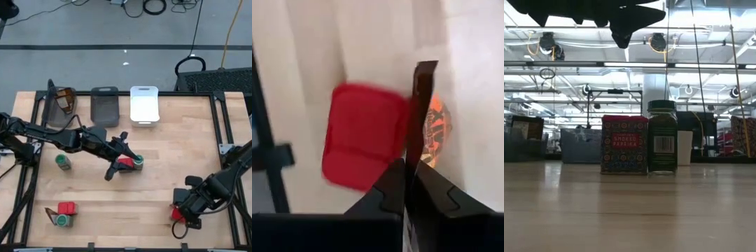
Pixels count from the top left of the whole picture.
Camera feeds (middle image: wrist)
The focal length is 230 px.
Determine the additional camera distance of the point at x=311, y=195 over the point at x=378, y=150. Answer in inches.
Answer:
4.3 inches
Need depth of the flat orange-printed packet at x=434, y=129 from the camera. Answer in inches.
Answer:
6.2 inches
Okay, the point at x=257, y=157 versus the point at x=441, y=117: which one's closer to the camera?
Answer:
the point at x=441, y=117
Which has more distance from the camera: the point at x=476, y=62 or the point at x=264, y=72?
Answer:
the point at x=264, y=72
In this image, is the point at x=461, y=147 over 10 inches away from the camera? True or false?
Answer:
false
